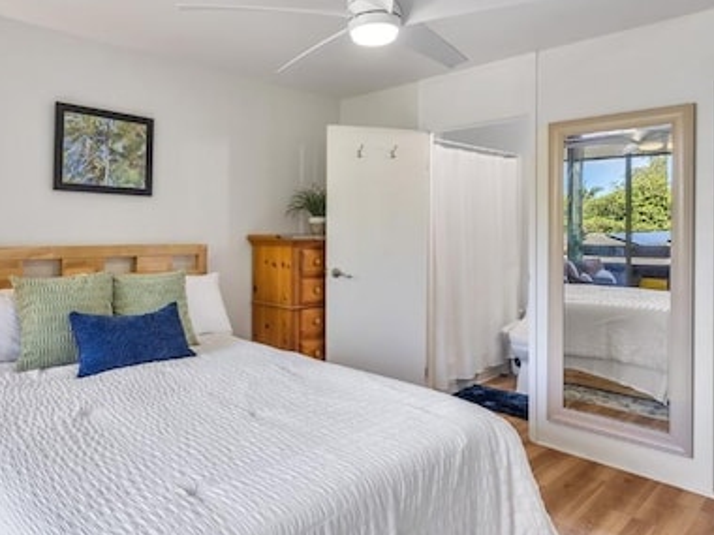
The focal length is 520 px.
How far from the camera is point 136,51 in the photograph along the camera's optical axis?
120 inches

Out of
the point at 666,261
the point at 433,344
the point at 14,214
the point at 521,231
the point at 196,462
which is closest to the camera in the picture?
the point at 196,462

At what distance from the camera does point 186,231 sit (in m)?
3.41

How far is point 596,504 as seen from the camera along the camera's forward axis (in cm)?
282

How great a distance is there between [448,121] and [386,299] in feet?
4.46

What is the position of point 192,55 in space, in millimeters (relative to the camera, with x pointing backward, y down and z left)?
(-3146, -1353, 1050)

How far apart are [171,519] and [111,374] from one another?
1.20m

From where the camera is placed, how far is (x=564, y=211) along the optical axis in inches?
132

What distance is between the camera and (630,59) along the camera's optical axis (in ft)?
9.97

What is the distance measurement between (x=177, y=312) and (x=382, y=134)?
193 centimetres

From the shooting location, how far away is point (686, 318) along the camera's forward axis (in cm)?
300

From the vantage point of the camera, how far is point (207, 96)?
3452 mm

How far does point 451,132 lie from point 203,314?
246cm

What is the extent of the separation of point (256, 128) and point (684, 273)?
9.15ft

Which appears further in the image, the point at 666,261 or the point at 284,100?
the point at 284,100

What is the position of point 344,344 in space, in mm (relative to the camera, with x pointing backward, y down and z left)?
(-3744, 533, 106)

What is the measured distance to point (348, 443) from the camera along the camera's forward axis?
62.5 inches

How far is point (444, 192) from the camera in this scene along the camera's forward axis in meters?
4.22

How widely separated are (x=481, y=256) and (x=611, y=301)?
142 centimetres

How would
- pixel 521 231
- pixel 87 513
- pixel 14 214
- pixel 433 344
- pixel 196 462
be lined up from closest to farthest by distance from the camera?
pixel 87 513
pixel 196 462
pixel 14 214
pixel 433 344
pixel 521 231

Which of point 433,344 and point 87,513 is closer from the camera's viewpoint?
point 87,513

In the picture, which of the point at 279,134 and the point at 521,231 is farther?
the point at 521,231

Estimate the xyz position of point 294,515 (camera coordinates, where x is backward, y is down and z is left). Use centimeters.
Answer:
(-124, 57, 15)
